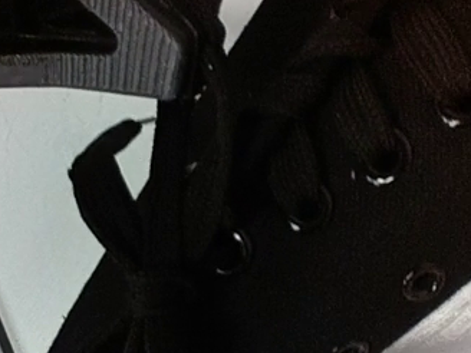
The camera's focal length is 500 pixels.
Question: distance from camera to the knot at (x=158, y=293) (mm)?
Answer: 89 mm from the camera.

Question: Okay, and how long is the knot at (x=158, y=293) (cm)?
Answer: I'd put the knot at (x=158, y=293) at 1.2 cm.

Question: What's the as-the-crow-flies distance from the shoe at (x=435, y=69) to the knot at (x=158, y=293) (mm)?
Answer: Just about 61 mm.

